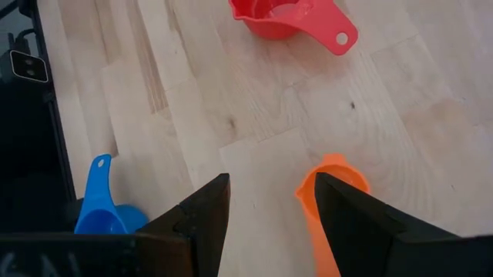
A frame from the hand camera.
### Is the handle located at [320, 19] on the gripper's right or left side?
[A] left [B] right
B

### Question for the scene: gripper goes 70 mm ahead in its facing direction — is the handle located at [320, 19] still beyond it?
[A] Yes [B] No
A

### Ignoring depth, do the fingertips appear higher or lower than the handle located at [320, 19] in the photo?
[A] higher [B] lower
B

